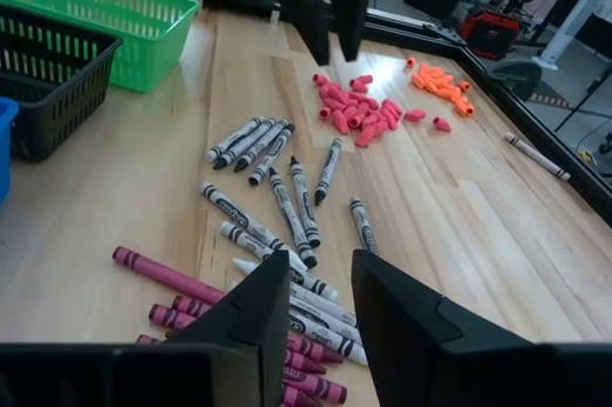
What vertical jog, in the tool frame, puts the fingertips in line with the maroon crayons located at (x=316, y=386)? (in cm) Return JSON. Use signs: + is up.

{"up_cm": -9.2}

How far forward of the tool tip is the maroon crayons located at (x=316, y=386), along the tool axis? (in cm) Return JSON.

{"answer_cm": 4.2}

